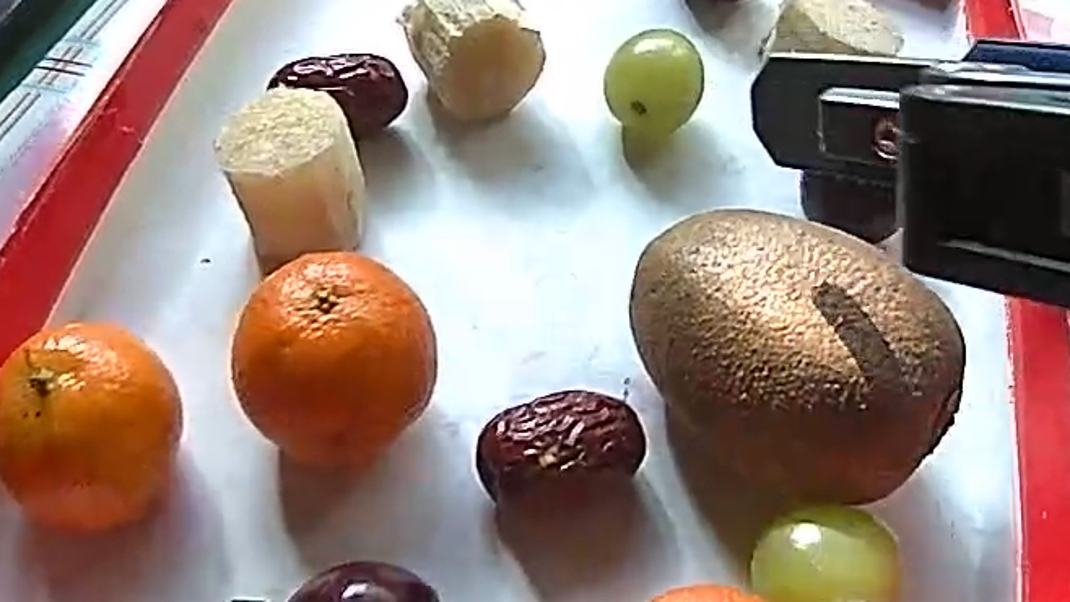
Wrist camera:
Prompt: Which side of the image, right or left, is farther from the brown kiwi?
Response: left

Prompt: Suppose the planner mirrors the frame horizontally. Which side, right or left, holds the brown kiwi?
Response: left

